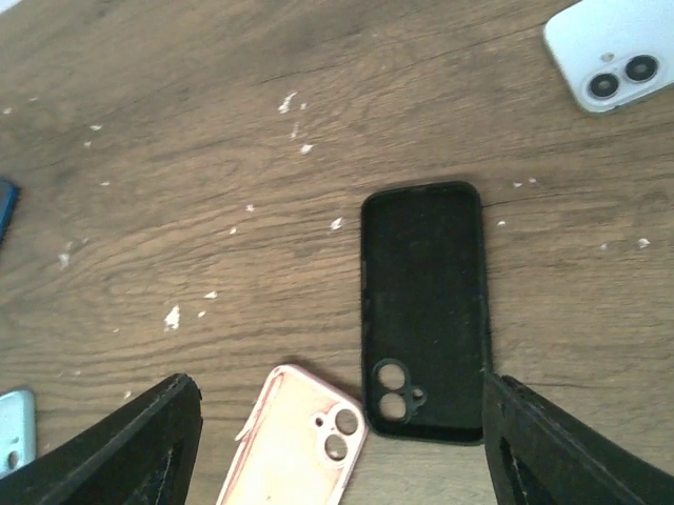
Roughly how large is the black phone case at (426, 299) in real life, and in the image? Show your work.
True span ≈ 15.2 cm
Opposite edges: (426, 185), (426, 439)
Span in the image = 439 - 185 = 254 px
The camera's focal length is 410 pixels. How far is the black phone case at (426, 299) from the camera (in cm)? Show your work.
Depth = focal length * true span / span in the image = 410 * 15.2 / 254 = 24.5 cm
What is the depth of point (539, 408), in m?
0.073
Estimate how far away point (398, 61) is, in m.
0.291
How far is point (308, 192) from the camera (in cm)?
30.4
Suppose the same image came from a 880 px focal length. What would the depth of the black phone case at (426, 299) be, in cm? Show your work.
Depth = focal length * true span / span in the image = 880 * 15.2 / 254 = 52.7 cm
